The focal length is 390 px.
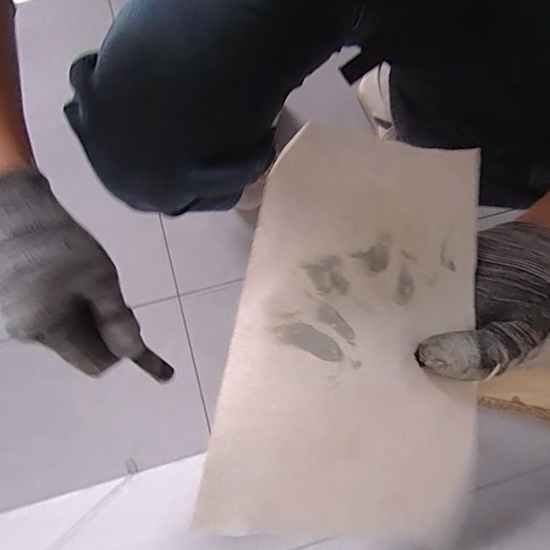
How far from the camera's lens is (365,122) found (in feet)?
2.452

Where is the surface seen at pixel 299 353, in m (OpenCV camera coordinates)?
(0.012, 0.038, 0.186)

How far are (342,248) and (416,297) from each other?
49 mm

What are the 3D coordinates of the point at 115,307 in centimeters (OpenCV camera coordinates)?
(-10.5, 2.2, 26.0)

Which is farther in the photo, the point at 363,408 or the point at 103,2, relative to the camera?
the point at 103,2

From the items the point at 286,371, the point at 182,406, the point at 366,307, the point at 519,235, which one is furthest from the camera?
the point at 182,406

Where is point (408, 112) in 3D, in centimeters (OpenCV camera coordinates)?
(20.8, -25.0, 61.3)

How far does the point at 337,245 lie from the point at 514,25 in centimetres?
40.8

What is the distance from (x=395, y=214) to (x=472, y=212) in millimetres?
45

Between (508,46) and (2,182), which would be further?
(508,46)

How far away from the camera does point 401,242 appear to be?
227 millimetres

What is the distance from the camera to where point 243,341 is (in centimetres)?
18.6

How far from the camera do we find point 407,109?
2.017 feet

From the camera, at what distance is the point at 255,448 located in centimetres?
16.7

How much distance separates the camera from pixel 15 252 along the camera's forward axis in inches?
9.34

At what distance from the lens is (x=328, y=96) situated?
734mm

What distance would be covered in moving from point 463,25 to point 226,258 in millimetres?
464

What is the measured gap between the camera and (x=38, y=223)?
0.241 m

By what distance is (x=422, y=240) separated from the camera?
230mm

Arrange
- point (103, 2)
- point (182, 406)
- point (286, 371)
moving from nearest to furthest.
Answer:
point (286, 371) < point (182, 406) < point (103, 2)

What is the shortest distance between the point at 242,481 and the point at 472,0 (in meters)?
0.541

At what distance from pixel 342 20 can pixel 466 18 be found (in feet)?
0.471

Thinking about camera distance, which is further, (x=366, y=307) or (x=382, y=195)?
(x=382, y=195)
